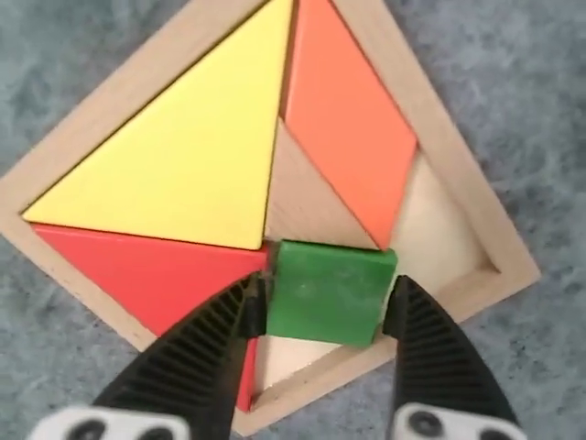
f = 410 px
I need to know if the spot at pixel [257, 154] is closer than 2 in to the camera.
No.
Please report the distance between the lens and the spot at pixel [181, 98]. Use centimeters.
Roughly 11.5 cm from the viewpoint.
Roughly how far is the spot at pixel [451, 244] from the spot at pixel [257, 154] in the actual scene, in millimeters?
Just about 74 mm.
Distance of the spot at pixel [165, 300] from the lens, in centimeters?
Looks like 14.1 cm.
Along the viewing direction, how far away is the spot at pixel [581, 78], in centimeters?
12.6 cm.
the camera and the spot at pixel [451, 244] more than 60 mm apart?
Yes.
